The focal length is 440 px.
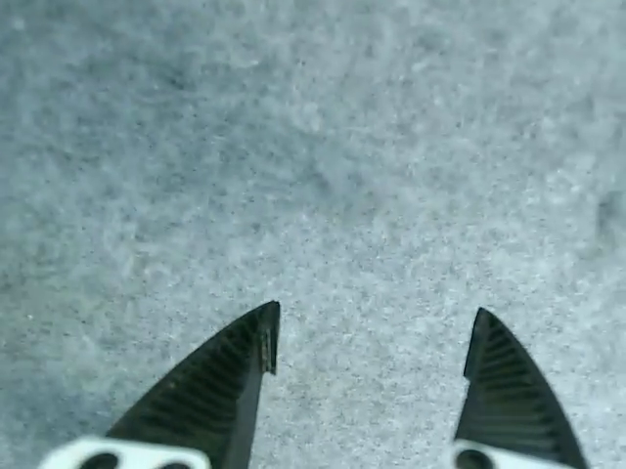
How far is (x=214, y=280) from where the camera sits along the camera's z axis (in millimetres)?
171

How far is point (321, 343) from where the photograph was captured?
18.0cm

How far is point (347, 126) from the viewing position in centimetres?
14.8

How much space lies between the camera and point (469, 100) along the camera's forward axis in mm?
145

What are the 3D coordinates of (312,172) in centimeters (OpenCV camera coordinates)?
(-0.4, -2.2, 15.4)

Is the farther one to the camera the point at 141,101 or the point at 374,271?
the point at 374,271

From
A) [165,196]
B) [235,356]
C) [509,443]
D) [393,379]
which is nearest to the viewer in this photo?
[509,443]

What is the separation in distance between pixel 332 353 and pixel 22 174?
133 mm

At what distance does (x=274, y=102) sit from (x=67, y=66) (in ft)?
0.222

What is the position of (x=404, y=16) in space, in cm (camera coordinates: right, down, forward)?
(2.5, -6.7, 13.6)

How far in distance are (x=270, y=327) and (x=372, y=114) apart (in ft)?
0.256

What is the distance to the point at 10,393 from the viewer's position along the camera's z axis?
0.193 m

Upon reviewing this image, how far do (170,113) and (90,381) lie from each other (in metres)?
0.122

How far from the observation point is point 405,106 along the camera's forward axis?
0.146 metres

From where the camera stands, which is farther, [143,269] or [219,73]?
[143,269]

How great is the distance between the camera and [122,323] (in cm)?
17.9

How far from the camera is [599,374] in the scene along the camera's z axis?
7.21 inches

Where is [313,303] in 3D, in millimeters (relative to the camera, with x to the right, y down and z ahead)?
(-4, 27, 174)

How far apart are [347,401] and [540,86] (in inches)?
5.60

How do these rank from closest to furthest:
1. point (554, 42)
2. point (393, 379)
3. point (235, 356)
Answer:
1. point (235, 356)
2. point (554, 42)
3. point (393, 379)

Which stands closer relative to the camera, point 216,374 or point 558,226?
point 216,374

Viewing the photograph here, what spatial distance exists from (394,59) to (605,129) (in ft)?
0.246

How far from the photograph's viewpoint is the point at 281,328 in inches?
7.06
